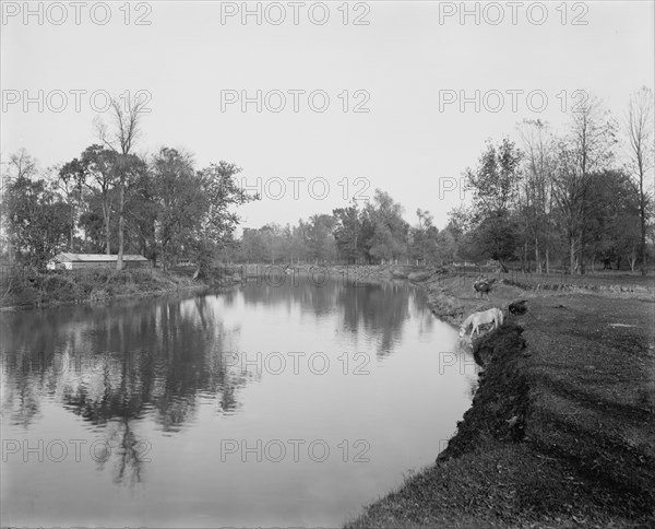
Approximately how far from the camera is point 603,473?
667 cm

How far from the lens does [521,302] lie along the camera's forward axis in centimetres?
2281

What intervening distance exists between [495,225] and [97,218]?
48024 mm

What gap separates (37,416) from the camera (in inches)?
483

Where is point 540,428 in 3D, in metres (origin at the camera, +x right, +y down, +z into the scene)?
(3.61, 2.78, 8.21)

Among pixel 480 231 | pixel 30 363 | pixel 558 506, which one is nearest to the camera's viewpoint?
pixel 558 506

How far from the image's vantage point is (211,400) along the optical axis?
13.8 m

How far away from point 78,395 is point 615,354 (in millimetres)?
14675

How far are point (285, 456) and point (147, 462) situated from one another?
280cm

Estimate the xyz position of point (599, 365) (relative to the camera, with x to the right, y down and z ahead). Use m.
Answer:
(6.39, 2.37, 11.40)

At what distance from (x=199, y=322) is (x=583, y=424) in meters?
24.1

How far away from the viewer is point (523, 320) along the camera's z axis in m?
18.5

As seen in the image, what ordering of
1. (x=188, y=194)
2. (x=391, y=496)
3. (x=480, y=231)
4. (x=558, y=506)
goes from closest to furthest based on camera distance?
(x=558, y=506), (x=391, y=496), (x=480, y=231), (x=188, y=194)

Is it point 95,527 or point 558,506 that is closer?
point 558,506

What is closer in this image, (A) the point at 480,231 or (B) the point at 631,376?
(B) the point at 631,376

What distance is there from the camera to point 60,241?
6044 cm

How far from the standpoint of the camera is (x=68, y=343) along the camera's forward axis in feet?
70.9

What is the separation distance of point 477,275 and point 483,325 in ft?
82.2

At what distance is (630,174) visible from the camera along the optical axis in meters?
41.4

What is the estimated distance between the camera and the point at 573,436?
7.81 meters

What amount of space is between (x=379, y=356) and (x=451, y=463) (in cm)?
1228

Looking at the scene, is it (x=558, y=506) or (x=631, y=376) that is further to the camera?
(x=631, y=376)

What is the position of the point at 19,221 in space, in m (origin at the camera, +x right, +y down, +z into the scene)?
(-26.22, -3.67, 41.31)
